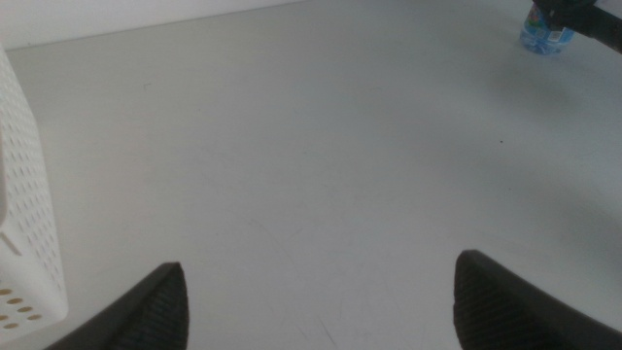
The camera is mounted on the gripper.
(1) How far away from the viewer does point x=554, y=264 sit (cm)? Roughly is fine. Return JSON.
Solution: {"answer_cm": 40}
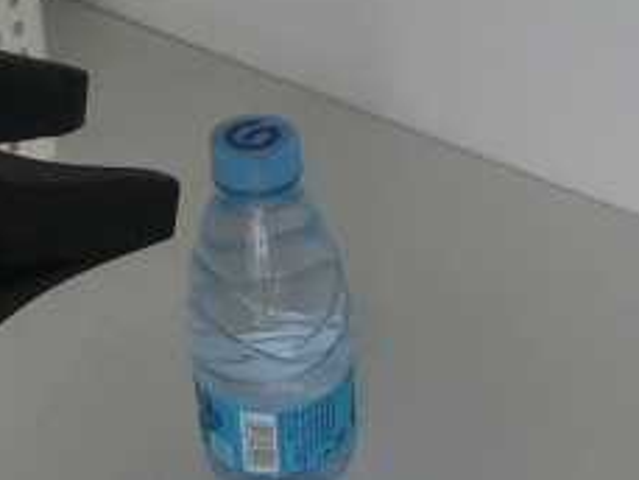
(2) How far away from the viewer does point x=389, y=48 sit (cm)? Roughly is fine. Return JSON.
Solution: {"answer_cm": 73}
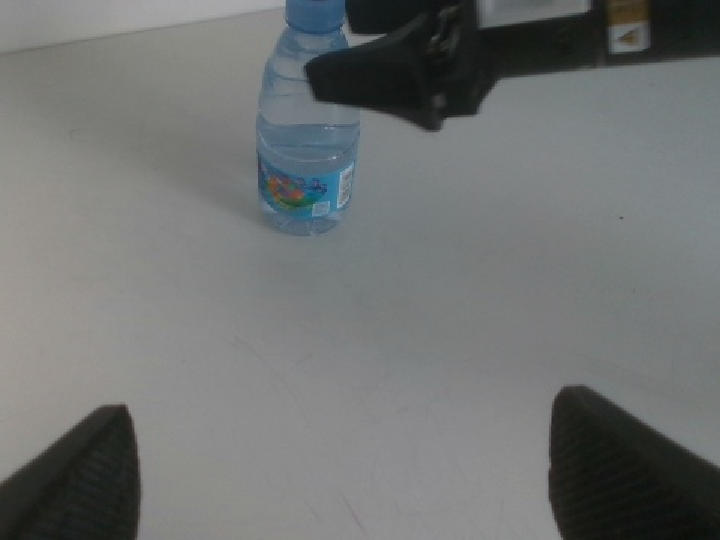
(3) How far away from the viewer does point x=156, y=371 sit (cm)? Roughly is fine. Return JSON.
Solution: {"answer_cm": 40}
